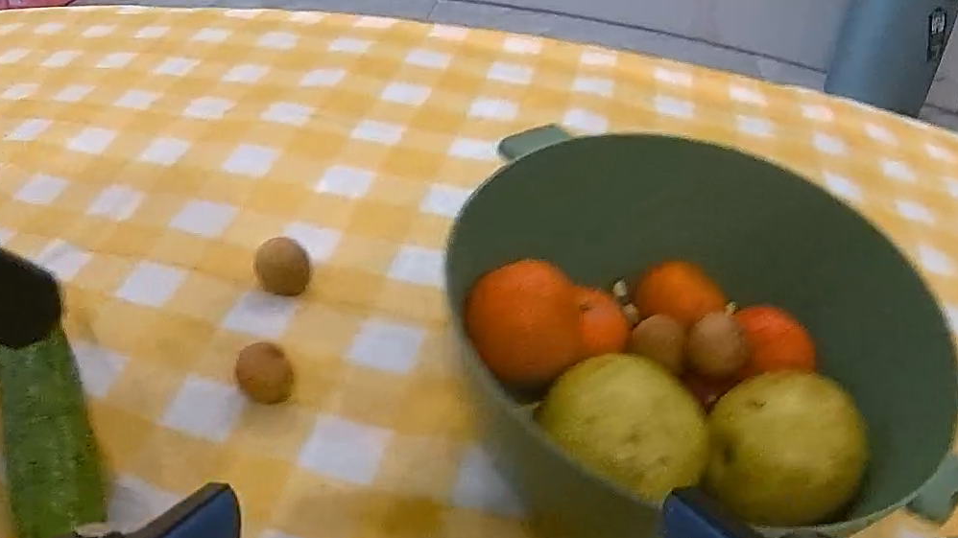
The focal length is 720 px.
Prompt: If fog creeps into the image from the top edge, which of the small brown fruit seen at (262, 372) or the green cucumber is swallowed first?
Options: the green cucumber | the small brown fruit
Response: the small brown fruit

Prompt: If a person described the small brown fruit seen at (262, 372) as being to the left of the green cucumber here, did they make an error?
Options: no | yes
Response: yes

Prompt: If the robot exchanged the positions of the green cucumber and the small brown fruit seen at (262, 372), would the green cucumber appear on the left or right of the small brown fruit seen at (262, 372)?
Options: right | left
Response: right

